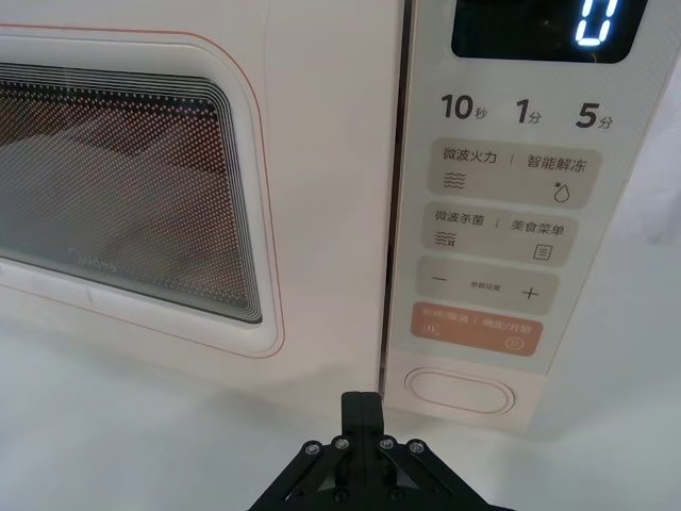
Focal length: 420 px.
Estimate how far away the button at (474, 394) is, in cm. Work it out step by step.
True size ≈ 5.7 cm
Opposite edges: (406, 379), (513, 404)
Size in the image = √((513 - 406)² + (404 - 379)²) = 110 px
Distance from the camera = focal length · true size / size in the image = 420 · 5.7 / 110 = 21.8 cm
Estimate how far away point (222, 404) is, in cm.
26.6
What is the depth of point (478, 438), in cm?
24.7
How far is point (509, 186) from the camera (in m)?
0.155
